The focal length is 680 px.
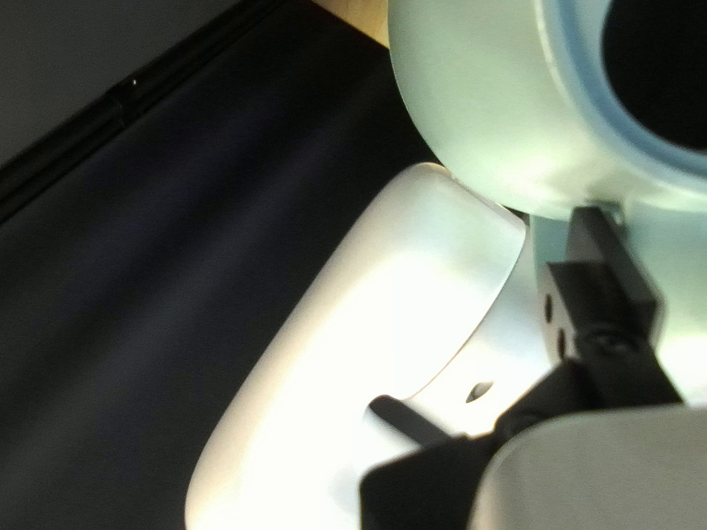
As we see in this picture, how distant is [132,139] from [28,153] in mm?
106

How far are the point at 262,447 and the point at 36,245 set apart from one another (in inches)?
15.84

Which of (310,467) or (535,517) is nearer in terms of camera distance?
(535,517)

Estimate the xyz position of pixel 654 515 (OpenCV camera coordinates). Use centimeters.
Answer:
(2.9, 2.4, 6.4)

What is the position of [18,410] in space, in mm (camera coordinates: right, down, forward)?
(-248, 108, 517)

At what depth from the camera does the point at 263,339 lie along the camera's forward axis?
2.015ft

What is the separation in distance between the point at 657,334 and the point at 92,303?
0.54 metres

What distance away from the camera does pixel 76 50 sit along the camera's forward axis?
59.2cm

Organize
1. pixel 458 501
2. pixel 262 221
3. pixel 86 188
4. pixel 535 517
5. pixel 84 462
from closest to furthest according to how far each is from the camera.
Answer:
pixel 535 517 → pixel 458 501 → pixel 84 462 → pixel 86 188 → pixel 262 221

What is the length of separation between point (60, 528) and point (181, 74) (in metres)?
0.47

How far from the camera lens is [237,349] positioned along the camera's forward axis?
1.970 feet

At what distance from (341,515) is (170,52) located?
0.60 meters

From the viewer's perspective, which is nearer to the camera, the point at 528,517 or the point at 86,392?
the point at 528,517

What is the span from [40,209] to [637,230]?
0.59 m

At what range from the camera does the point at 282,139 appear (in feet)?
2.49

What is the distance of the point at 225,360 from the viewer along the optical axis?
59.1 cm

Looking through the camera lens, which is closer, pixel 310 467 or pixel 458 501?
pixel 458 501

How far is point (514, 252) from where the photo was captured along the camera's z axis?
0.28 m

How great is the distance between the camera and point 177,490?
1.710ft

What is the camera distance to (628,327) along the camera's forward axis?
0.11 metres

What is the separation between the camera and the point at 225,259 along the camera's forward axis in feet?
2.12

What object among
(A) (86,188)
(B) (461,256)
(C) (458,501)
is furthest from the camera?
(A) (86,188)

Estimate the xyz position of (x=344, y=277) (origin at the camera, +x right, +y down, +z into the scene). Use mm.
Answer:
(-4, 5, 286)
